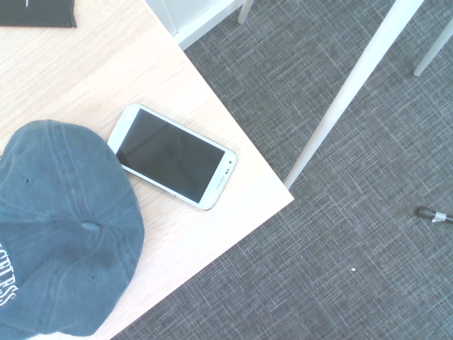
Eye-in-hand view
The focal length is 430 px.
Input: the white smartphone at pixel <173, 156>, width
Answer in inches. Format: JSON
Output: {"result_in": 2.6}
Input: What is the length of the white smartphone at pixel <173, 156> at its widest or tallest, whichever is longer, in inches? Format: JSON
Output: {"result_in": 5.0}
